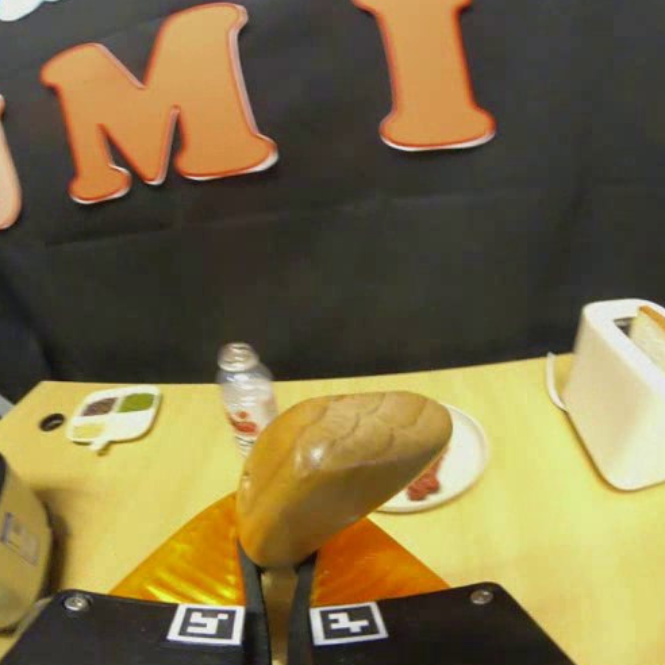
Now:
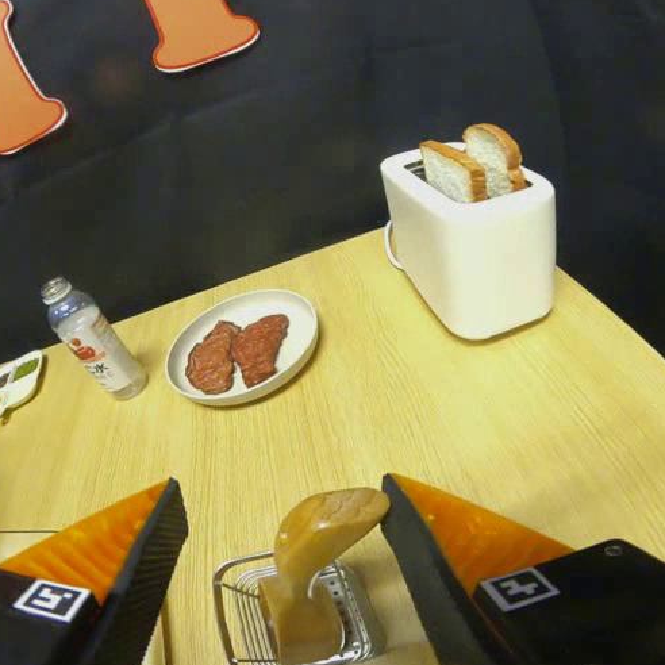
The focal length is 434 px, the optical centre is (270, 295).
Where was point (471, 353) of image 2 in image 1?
[613, 499]
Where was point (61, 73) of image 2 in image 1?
[279, 111]
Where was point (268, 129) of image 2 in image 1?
[474, 232]
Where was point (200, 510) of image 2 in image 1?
hidden
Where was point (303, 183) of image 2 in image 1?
[487, 293]
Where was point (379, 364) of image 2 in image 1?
[535, 500]
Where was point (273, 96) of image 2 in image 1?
[489, 201]
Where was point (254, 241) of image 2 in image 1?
[419, 338]
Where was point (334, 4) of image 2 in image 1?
[566, 121]
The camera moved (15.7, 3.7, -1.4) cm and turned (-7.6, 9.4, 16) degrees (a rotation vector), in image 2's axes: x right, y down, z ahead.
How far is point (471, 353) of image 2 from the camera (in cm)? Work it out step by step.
In image 1: (613, 499)
Lens distortion: too large to triangulate
Estimated depth ≈ 39.7 cm
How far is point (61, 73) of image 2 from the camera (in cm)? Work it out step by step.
In image 1: (279, 111)
Lens distortion: too large to triangulate
Estimated depth ≈ 53.7 cm
